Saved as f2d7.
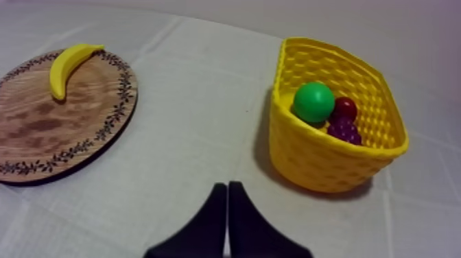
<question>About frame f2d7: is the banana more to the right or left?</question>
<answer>left</answer>
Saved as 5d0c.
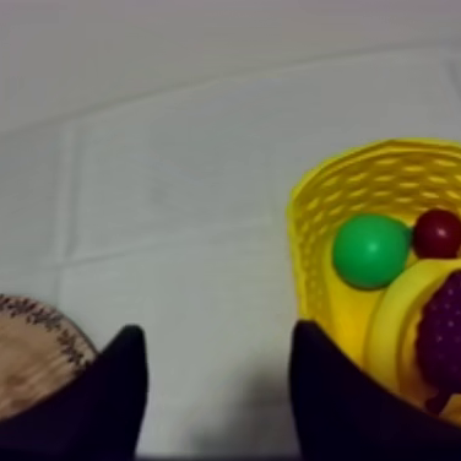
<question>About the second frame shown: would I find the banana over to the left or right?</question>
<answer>right</answer>
